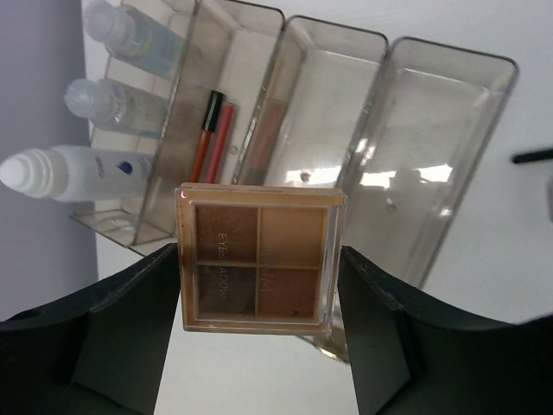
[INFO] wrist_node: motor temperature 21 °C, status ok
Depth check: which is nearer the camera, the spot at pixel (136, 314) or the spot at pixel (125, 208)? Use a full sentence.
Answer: Between the spot at pixel (136, 314) and the spot at pixel (125, 208), the one closer to the camera is the spot at pixel (136, 314).
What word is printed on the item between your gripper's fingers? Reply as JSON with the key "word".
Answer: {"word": "EYESHADOW"}
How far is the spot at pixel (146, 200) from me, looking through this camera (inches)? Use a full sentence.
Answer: The camera's distance to the spot at pixel (146, 200) comes out to 12.1 inches.
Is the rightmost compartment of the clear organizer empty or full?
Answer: Empty
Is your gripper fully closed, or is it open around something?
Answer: Open around something
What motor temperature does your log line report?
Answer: 21 °C
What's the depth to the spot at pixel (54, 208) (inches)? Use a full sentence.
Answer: Measured from the camera, the spot at pixel (54, 208) is 15.8 inches away.
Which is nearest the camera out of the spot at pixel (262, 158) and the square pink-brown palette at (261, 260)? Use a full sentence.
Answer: Weighing the spot at pixel (262, 158) against the square pink-brown palette at (261, 260) for camera distance, the nearer is the square pink-brown palette at (261, 260).
